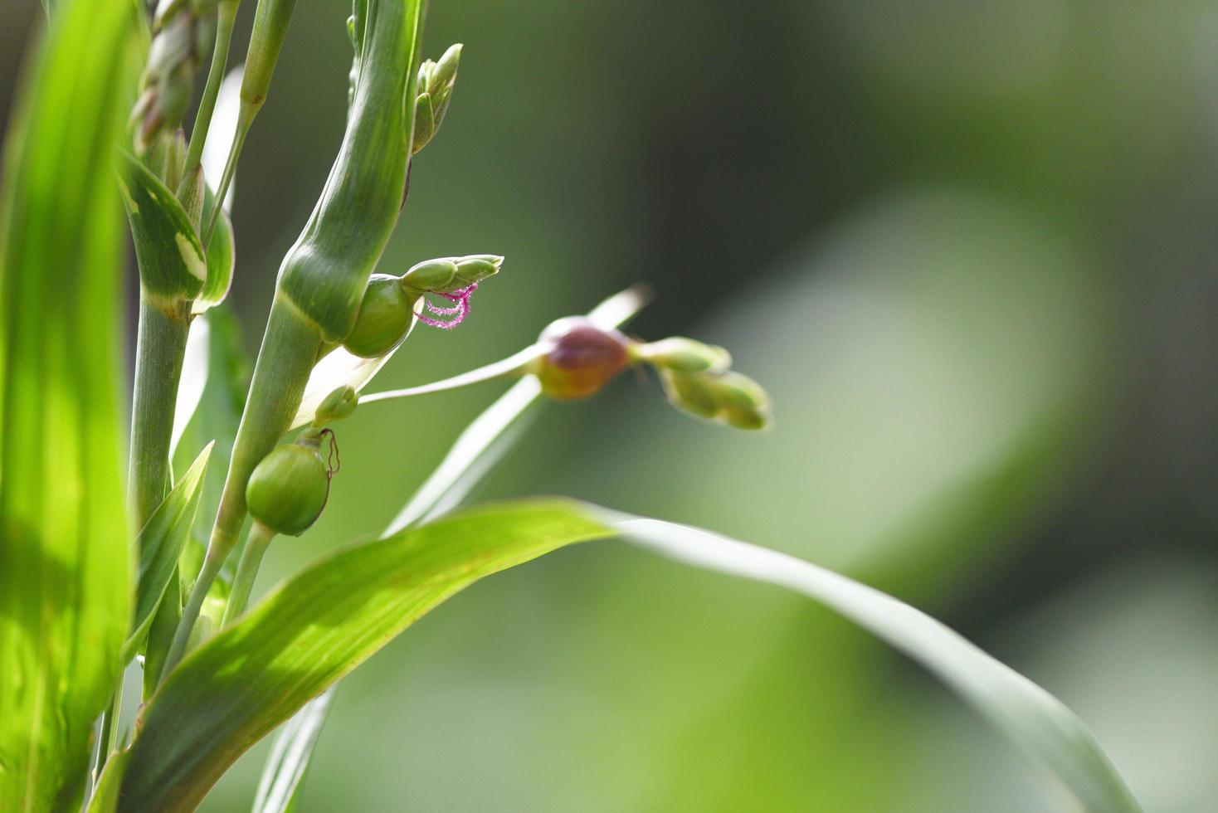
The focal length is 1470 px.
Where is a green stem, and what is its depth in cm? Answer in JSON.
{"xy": [256, 440], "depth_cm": 15.8}
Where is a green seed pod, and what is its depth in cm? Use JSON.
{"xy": [434, 95], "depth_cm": 16.7}
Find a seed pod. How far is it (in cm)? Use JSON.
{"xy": [718, 396], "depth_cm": 14.9}
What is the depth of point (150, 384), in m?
0.161
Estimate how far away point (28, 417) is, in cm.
13.2
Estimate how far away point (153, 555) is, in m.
0.158
